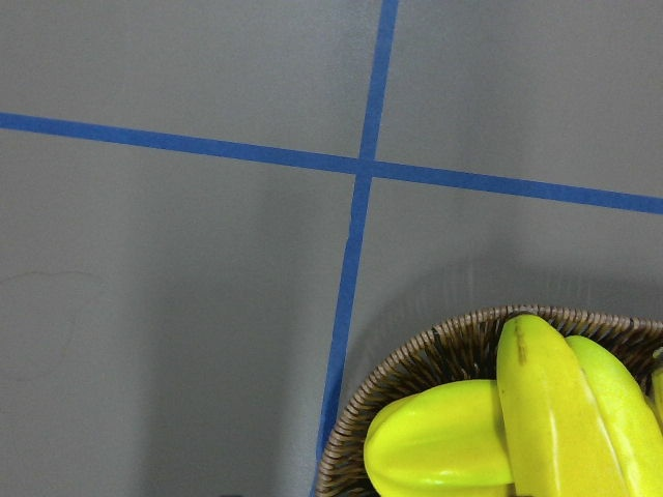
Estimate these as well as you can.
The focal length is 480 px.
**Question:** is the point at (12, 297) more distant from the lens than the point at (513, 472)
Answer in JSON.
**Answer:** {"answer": true}

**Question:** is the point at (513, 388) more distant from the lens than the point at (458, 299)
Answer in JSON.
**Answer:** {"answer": false}

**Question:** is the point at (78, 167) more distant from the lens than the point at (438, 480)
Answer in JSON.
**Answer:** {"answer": true}

